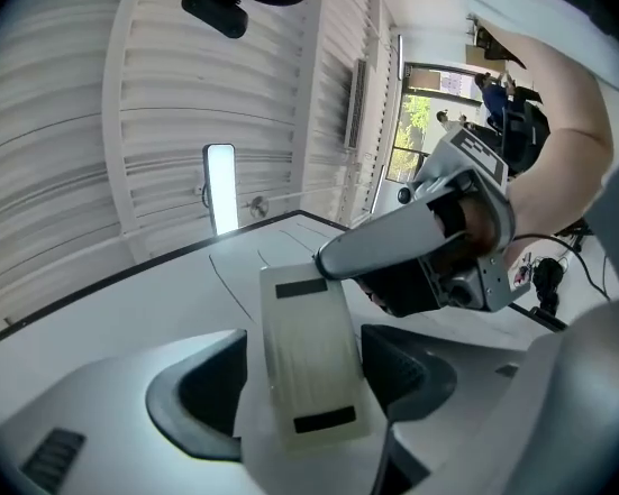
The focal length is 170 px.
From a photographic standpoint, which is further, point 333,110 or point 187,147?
point 333,110

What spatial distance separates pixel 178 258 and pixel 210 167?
3.041ft

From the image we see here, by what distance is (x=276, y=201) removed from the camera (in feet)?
7.051

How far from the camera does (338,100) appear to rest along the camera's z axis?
2194 millimetres

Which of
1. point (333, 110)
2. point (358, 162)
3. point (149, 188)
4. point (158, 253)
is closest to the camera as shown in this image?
point (149, 188)

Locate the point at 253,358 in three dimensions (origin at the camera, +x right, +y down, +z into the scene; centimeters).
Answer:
(-6.0, 12.1, 16.0)

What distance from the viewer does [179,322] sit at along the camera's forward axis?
17.2 cm

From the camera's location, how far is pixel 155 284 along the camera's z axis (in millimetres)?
209

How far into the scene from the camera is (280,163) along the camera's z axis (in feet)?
6.272

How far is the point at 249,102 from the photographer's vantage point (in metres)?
1.247

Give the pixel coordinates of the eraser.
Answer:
[308,358]

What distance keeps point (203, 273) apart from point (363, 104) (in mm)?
3295

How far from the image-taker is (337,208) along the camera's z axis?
3.677m

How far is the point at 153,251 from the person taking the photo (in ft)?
3.728

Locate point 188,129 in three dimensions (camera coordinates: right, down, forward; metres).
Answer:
(-0.945, -0.919, 0.972)

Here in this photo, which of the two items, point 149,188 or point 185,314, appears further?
point 149,188

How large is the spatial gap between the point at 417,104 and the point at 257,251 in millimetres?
5829

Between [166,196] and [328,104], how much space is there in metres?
2.474
